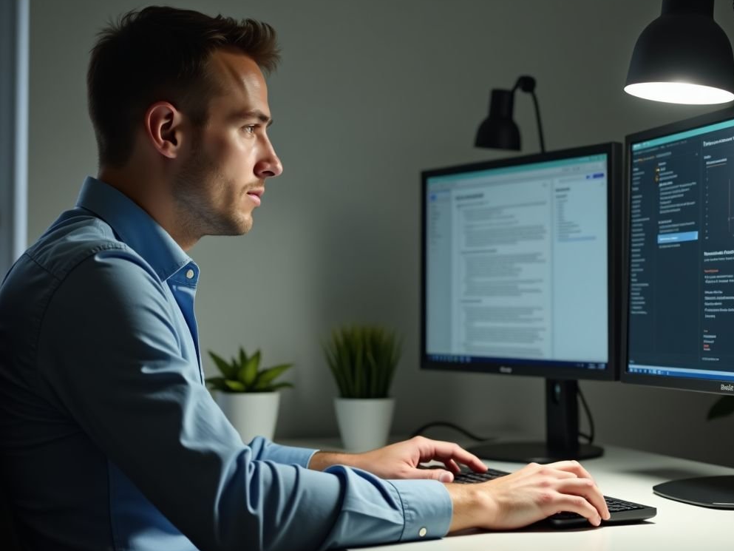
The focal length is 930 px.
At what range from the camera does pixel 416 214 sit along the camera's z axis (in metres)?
2.17

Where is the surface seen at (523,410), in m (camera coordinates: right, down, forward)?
(0.38, 0.32, 2.23)

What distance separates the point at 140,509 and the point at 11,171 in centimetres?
119

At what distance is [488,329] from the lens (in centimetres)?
181

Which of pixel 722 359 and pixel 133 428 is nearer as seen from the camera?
pixel 133 428

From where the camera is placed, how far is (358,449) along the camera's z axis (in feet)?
6.02

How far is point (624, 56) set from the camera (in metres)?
2.30

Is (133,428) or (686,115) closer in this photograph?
(133,428)

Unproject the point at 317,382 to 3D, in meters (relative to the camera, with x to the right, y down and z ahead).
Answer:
(-0.11, 0.23, 2.06)

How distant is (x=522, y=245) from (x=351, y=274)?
1.64ft

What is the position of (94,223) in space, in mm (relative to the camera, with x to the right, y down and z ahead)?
(-314, -60, 1095)

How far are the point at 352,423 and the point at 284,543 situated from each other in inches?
36.1

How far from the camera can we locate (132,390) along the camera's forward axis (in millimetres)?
903

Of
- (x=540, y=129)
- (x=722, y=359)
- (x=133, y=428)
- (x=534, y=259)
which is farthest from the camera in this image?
(x=540, y=129)

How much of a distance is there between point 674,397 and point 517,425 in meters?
0.45

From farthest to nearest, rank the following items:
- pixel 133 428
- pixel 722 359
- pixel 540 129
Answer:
pixel 540 129 > pixel 722 359 > pixel 133 428

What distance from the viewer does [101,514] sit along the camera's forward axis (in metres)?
0.97

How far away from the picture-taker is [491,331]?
1801 millimetres

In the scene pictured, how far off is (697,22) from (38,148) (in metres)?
1.26

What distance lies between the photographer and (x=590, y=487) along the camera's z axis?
1.07 metres

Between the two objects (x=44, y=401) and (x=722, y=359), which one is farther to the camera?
(x=722, y=359)

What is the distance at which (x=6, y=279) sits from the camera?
1.07 m

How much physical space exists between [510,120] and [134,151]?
102 centimetres
